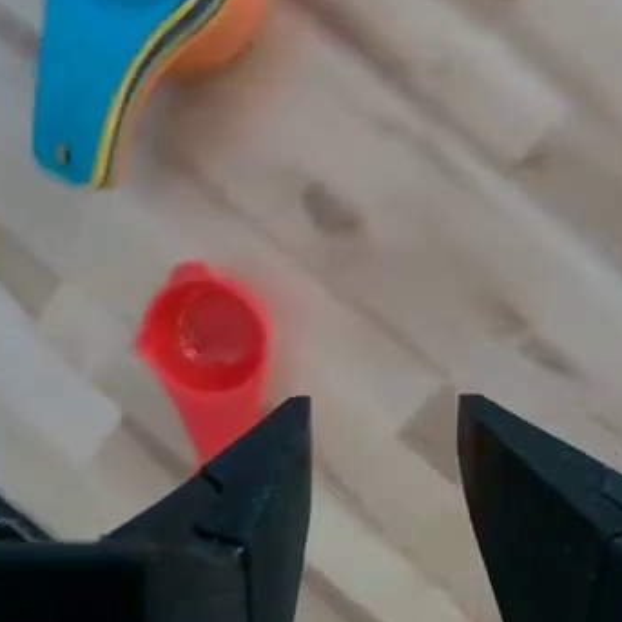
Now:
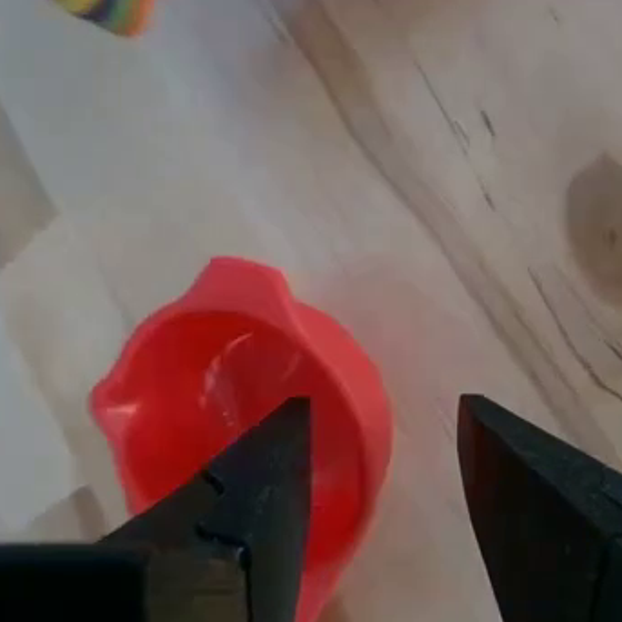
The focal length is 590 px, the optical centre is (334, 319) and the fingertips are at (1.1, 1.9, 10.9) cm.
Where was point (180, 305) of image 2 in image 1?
[167, 286]
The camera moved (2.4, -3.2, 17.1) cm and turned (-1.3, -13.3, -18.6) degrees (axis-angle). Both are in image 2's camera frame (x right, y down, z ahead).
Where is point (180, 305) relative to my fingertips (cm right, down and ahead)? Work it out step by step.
In image 1: (167, 286)
Lens distortion: small
With the camera's turn undone = (167, 286) rotated by (1.3, 13.3, 18.6) degrees = (326, 246)
Shift in x = 326 − 180 = 146 px
Pixels from centre = 326 − 334 = -8 px
Depth = (focal length × move right − pixels from centre × move ahead) ÷ shift = (590 × 2.4 − (-8) × 17.1) ÷ 146 = (1416 − (-136.8)) ÷ 146 = 1552.8 ÷ 146 = 10.6 cm
Right of the camera = (x − centre x) × depth ÷ focal length = (180 − 334) × 10.6 ÷ 590 = -2.8 cm
Down from the camera = (y − centre y) × depth ÷ focal length = (305 − 319) × 10.6 ÷ 590 = -0.3 cm
From the fingertips = (right, down, depth) − fingertips = (-2.8, -0.3, 10.6) − (1.1, 1.9, 10.9) = (-3.9, -2.2, -0.3) cm
If I closed now, would that point be between the fingertips? no
